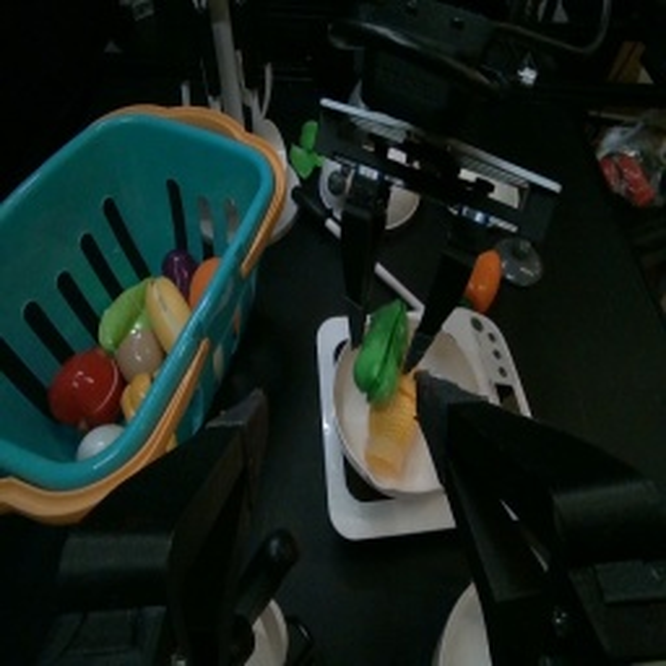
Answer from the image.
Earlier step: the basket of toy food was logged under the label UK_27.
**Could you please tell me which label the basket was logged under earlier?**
UK_27

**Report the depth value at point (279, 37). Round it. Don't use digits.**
Twenty-six inches.

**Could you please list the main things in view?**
There is a basket of toy fruits and vegetables, a white pan on a white toy stove, some other toy food, and black robot grippers on a dark table.

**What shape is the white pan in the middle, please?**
The white pan is round.

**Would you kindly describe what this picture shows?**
Robot grippers are working around a white pan holding green and yellow toy food, with a teal basket of toy produce to the left on a dark surface.

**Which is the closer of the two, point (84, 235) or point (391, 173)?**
Point (391, 173).

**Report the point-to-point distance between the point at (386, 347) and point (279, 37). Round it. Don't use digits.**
Twenty-one inches.

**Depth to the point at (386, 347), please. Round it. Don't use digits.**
Eleven inches.

